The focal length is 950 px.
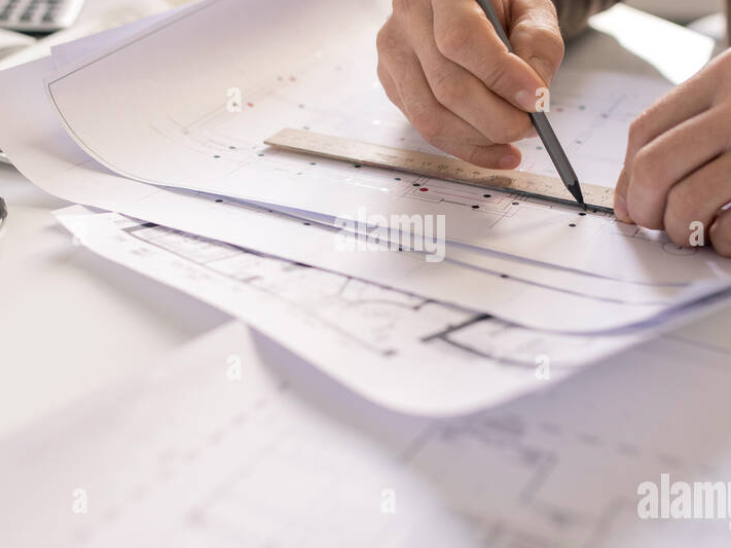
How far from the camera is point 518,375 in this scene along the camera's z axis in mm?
463

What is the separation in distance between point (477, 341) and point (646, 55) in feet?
1.96

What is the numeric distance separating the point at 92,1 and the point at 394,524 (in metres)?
0.96

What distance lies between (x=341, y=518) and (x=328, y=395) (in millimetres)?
87

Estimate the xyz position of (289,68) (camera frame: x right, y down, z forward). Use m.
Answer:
(-0.07, -0.19, 0.90)

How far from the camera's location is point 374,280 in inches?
22.3

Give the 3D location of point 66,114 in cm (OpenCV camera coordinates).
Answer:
(-23, -12, 74)

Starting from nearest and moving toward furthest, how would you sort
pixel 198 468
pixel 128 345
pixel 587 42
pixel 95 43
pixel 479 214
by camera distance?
pixel 198 468
pixel 128 345
pixel 479 214
pixel 95 43
pixel 587 42

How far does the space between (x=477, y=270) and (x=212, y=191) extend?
22 centimetres

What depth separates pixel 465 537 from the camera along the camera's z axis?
0.40 meters

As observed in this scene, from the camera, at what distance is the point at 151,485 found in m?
0.43

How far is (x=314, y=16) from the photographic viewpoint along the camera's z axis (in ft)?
3.17

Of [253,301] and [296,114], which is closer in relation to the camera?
[253,301]

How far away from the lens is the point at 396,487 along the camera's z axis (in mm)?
424

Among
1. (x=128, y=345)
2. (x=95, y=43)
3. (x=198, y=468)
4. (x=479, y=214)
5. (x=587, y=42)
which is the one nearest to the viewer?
(x=198, y=468)

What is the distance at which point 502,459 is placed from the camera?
1.44 feet

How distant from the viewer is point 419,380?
18.3 inches

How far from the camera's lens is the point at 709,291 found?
0.52 meters

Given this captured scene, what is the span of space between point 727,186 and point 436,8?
258 mm

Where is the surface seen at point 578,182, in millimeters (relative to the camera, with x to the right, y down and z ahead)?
(150, -65, 666)

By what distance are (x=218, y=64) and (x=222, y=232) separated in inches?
10.9

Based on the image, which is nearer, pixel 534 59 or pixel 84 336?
pixel 84 336

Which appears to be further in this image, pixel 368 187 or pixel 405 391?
pixel 368 187
